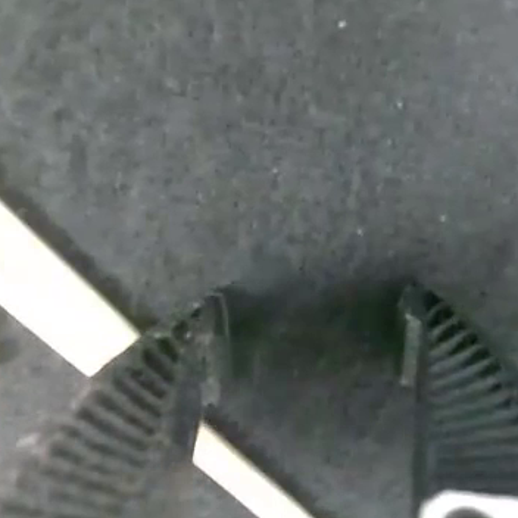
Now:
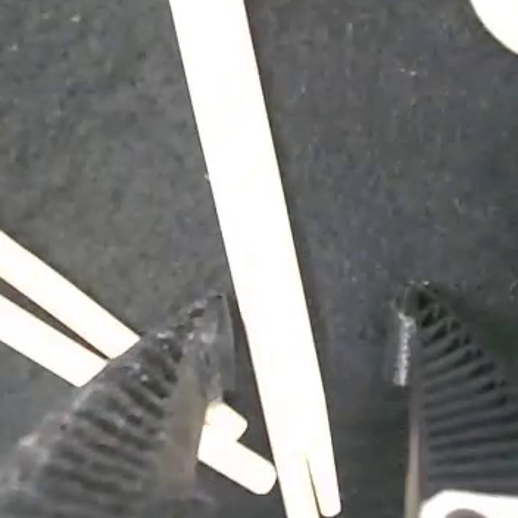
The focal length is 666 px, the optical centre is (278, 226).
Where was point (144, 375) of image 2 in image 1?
on the gripper
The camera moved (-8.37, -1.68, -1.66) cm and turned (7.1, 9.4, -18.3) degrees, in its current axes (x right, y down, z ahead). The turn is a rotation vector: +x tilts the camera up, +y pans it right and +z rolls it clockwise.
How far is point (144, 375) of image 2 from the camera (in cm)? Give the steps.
Match in image 1: it moves with the camera, so can't triangulate
Estimated depth ≈ 10.1 cm
